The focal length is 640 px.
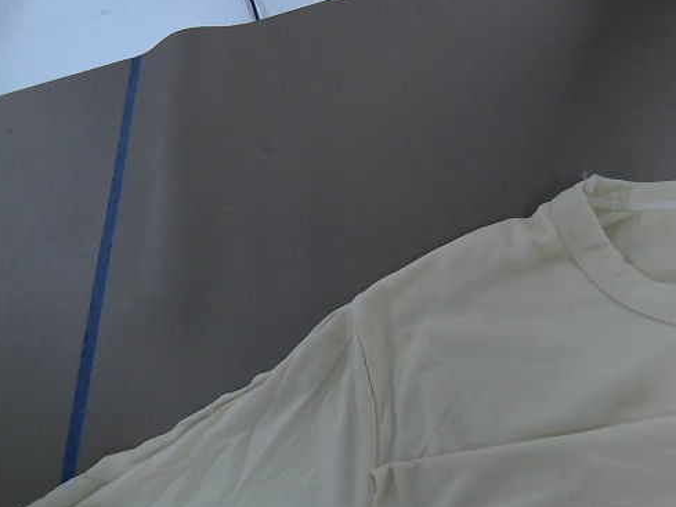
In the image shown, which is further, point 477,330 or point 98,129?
point 98,129

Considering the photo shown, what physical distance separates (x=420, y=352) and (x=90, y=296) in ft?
0.75

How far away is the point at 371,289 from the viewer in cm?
34.5

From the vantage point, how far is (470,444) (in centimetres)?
30.4

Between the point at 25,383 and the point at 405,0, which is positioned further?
the point at 405,0

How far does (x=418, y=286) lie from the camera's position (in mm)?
343

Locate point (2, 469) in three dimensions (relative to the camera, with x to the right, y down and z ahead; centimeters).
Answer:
(-21.0, 13.5, 38.7)

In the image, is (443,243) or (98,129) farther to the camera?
(98,129)

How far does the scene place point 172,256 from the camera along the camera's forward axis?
0.41 meters

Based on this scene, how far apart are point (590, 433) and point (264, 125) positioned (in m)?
0.27

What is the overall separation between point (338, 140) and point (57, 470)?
26.6 cm

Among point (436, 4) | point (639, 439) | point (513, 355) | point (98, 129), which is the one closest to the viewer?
point (639, 439)

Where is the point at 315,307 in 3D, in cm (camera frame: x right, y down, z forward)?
(-1.3, 3.1, 36.3)

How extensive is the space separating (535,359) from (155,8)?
57.9cm

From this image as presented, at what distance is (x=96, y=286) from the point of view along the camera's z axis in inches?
16.65

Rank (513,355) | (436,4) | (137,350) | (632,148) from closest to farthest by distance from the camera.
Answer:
(513,355) < (632,148) < (137,350) < (436,4)

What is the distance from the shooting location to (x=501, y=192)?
1.166ft

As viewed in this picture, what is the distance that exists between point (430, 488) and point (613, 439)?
8.3 cm

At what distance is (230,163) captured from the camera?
1.407 feet

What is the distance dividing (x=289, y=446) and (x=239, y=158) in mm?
195

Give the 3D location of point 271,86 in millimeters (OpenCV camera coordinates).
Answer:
(-46, -116, 445)

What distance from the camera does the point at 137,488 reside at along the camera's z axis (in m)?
0.35

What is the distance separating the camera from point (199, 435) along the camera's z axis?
34.8 cm
